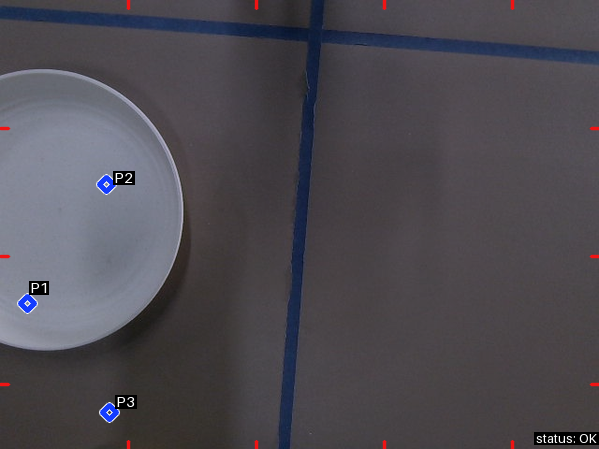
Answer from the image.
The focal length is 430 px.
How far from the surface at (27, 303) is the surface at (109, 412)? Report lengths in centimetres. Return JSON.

{"estimate_cm": 10.7}

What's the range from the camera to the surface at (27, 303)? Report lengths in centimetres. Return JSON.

{"estimate_cm": 33.4}

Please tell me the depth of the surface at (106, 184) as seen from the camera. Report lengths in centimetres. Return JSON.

{"estimate_cm": 33.5}

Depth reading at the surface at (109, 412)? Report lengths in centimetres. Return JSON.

{"estimate_cm": 34.6}

